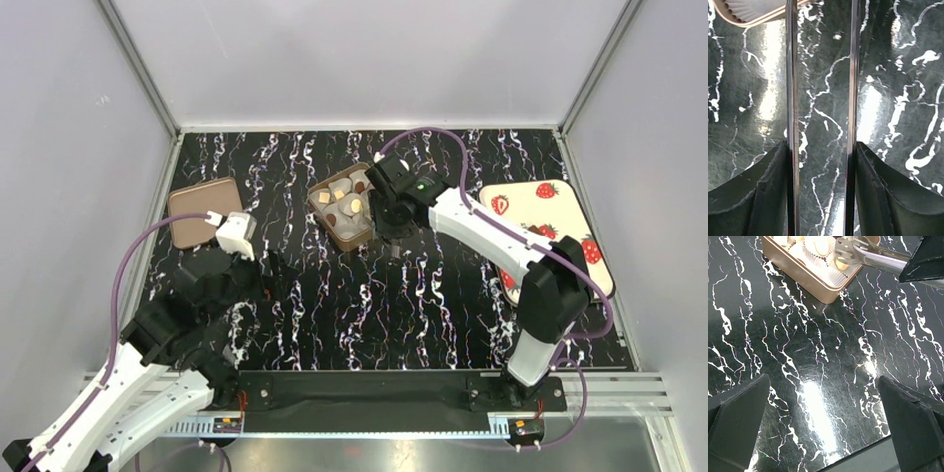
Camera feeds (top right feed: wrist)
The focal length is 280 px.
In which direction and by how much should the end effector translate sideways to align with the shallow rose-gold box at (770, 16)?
0.036 meters left
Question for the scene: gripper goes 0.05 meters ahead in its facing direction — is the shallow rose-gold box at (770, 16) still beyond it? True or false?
true
